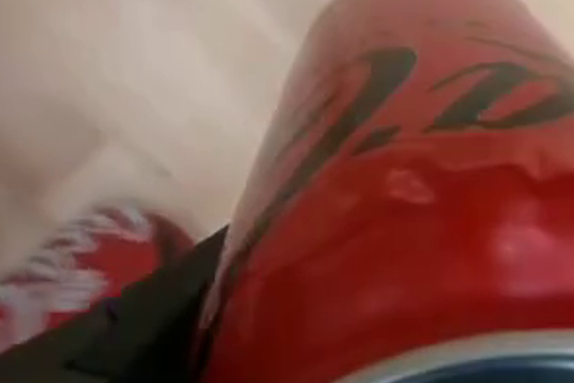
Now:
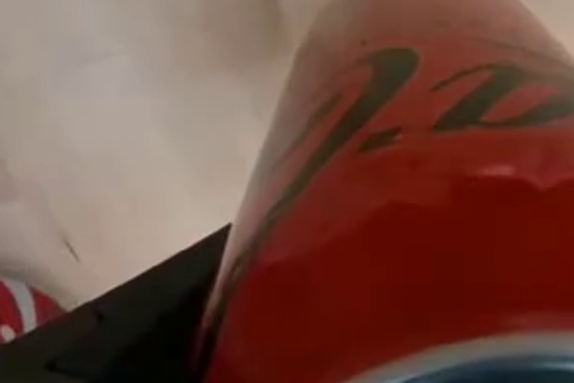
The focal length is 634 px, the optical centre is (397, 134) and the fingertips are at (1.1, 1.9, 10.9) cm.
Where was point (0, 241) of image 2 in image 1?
[109, 182]
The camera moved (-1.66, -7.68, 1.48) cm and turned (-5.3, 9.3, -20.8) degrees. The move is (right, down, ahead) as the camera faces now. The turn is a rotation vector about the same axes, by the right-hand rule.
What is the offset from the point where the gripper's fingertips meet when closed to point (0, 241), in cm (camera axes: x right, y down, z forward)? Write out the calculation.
Match in image 1: (109, 182)
Lens distortion: small
Without the rotation = (109, 182) rotated by (5.3, -9.3, 20.8) degrees = (-13, -9)
Disparity in y = -9 - 241 = -250 px
Pixels from centre = -9 - 134 = -143 px
Depth = (focal length · move down - pixels from centre · move ahead) / disparity = (634 · (-7.68) - (-143) · 1.48) / (-250) = (-4869.12 - (-211.64)) / (-250) = -4657.48 / (-250) = 18.6 cm
Right of the camera ≈ -11.8 cm
Down from the camera ≈ 3.2 cm
Offset = (right, down, depth) - fingertips = (-11.8, 3.2, 18.6) - (1.1, 1.9, 10.9) = (-12.9, 1.3, 7.7) cm
If I closed now, would that point be between the fingertips? no
